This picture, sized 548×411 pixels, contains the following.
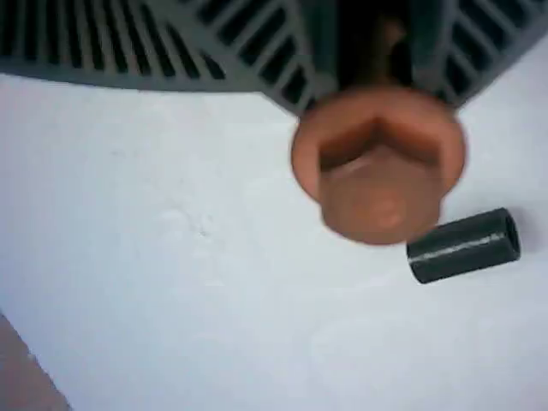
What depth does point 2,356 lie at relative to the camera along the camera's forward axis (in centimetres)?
20.6

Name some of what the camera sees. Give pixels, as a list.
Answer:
- black sleeve (463, 247)
